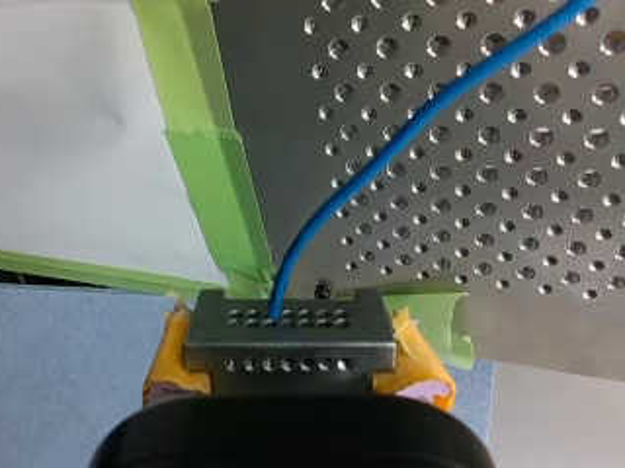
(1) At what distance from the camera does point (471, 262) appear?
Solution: ~12.2 inches
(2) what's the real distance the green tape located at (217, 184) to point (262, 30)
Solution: ~3.9 inches
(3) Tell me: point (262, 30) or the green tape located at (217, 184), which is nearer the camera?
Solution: Point (262, 30)
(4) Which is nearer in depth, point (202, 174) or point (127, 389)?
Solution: Point (202, 174)
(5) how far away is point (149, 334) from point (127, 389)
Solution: ~2.8 inches
